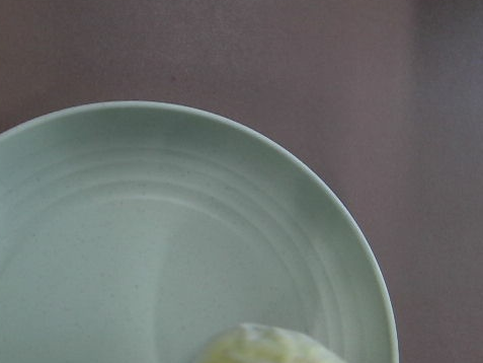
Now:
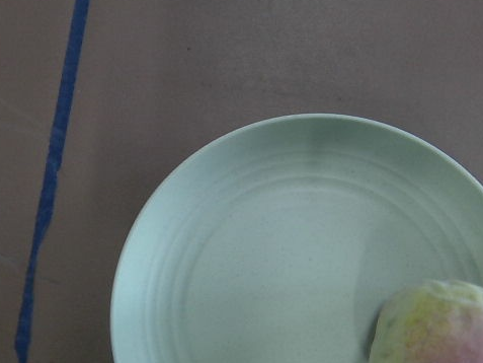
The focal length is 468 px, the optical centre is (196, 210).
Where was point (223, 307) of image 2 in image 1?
[29, 352]
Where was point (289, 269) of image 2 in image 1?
[113, 298]
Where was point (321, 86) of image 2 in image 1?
[152, 63]
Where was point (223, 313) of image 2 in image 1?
[29, 360]
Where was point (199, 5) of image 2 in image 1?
out of view
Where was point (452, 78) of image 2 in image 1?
[307, 56]
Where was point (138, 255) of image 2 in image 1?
out of view
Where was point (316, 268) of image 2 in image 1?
[147, 295]
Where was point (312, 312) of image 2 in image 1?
[143, 350]
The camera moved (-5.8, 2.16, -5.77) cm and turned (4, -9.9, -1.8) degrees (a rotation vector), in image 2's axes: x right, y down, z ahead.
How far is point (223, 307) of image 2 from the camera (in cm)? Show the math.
In image 1: (29, 352)
Lens distortion: small
Corrected for the turn = (29, 352) rotated by (-4, 9.9, 1.8) degrees = (108, 377)
Parallax in x = 108 - 223 = -115 px
Pixels from centre = 108 - 196 = -88 px
Depth = (focal length * move right - pixels from centre * move ahead) / parallax = (468 * (-5.8) - (-88) * (-5.77)) / (-115) = (-2714.4 - 507.76) / (-115) = -3222.16 / (-115) = 28.0 cm
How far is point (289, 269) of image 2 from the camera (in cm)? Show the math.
In image 1: (113, 298)
Lens distortion: small
Corrected for the turn = (113, 298) rotated by (-4, 9.9, 1.8) degrees = (191, 329)
Parallax in x = 191 - 289 = -98 px
Pixels from centre = 191 - 196 = -5 px
Depth = (focal length * move right - pixels from centre * move ahead) / parallax = (468 * (-5.8) - (-5) * (-5.77)) / (-98) = (-2714.4 - 28.85) / (-98) = -2743.25 / (-98) = 28.0 cm
